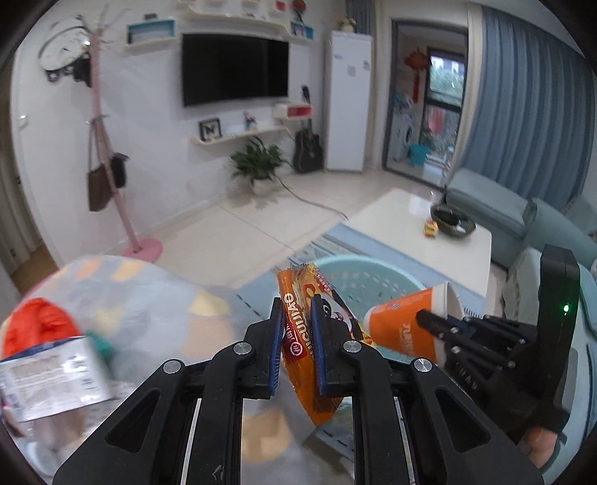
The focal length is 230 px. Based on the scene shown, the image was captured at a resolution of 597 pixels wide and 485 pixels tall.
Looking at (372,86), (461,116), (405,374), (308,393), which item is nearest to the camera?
(405,374)

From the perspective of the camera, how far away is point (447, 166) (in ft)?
10.428

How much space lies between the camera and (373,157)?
9.201 ft

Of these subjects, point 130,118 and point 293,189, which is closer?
point 130,118

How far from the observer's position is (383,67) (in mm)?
2047

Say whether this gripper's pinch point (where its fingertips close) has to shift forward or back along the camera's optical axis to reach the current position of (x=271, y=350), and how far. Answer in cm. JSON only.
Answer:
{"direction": "back", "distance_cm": 5.3}

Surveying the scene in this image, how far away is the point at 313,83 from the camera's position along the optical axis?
86.18 inches

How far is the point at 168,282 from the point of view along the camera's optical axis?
247 mm

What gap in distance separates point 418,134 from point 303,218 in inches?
131.07

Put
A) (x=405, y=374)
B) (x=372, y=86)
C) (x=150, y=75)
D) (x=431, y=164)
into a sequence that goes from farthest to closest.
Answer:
(x=431, y=164), (x=372, y=86), (x=150, y=75), (x=405, y=374)

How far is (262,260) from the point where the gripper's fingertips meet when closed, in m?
1.304

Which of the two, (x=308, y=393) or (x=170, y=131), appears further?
(x=170, y=131)

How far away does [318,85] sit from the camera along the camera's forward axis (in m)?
2.247

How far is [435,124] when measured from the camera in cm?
320.3

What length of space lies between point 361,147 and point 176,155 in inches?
79.26

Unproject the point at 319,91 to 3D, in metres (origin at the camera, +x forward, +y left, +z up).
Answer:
(2.320, -0.250, 1.874)

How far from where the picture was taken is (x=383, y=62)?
2014mm

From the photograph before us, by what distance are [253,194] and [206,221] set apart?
1.913 ft

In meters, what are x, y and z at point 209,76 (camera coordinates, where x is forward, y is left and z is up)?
(1.323, 0.695, 1.328)

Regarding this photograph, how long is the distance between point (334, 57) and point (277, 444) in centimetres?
280.7

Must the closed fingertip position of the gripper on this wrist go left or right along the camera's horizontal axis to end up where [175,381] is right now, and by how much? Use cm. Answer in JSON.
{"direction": "left", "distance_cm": 3.8}

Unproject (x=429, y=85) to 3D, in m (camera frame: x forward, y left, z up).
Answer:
(2.864, -2.329, 2.885)

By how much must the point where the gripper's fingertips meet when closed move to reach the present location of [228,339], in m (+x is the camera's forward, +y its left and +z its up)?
(0.073, 0.068, -0.054)

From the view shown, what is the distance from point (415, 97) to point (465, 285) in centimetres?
403.7

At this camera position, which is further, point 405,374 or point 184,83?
point 184,83

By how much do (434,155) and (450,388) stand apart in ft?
14.502

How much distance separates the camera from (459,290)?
2.238 ft
